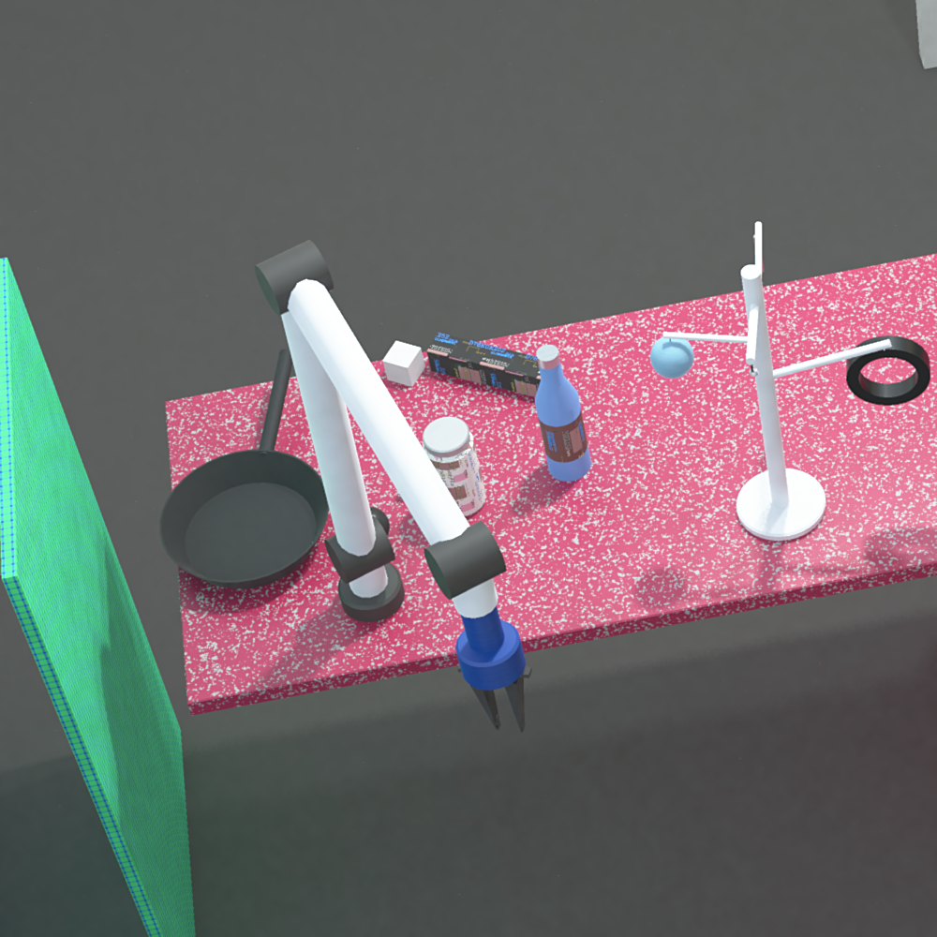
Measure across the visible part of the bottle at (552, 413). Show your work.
Physical span ~ 5.9 cm
Opposite edges: (537, 417), (580, 408)
Span in the image = sqrt((580 - 537)**2 + (417 - 408)**2) = 44 px
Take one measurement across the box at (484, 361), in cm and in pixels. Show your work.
Physical span ~ 5.6 cm
Opposite edges: (479, 383), (488, 344)
Span in the image = sqrt((488 - 479)**2 + (383 - 344)**2) = 40 px
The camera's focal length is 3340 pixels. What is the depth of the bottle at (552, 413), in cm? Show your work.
Depth = focal length * physical span / span in the image = 3340 * 5.9 / 44 = 447.9 cm
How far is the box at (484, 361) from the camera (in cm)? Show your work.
Depth = focal length * physical span / span in the image = 3340 * 5.6 / 40 = 467.6 cm
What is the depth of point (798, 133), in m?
6.130
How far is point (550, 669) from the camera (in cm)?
540.8
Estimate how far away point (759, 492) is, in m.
4.551
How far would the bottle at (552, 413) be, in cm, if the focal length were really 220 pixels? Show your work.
Depth = focal length * physical span / span in the image = 220 * 5.9 / 44 = 29.5 cm
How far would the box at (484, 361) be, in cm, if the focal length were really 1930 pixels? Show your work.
Depth = focal length * physical span / span in the image = 1930 * 5.6 / 40 = 270.2 cm
